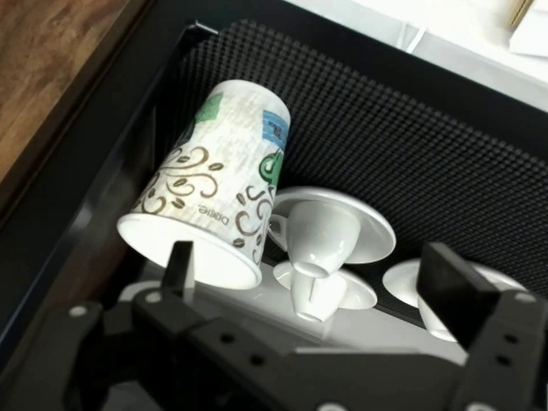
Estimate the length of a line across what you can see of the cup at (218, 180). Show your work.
Actual size ≈ 7.2 cm
Edge pixels: (157, 170), (275, 191)
Size in pixels = sqrt((275 - 157)^2 + (191 - 170)^2) = 120 px
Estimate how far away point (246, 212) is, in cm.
23.0
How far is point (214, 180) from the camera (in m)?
0.228
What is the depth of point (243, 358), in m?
0.085
